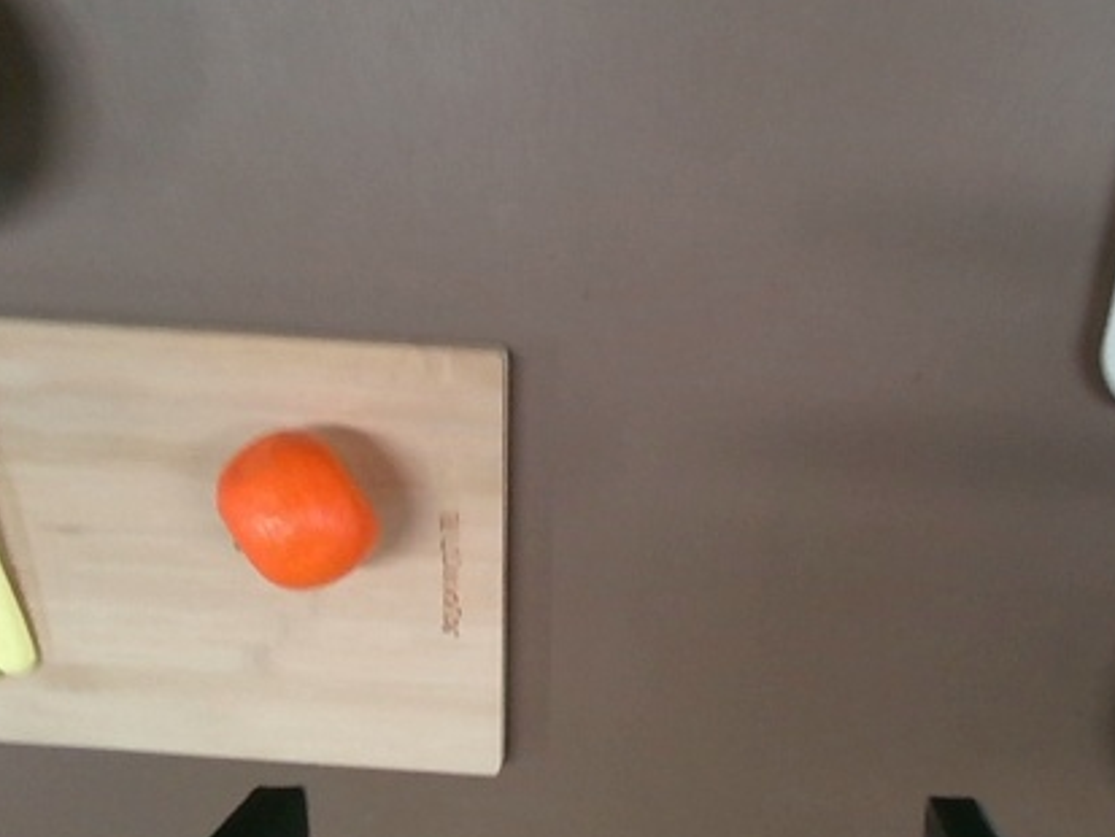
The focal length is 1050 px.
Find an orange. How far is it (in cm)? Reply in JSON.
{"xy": [292, 506], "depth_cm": 45.7}
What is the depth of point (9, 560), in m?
0.54
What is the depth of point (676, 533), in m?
0.54
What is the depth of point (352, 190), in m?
0.49
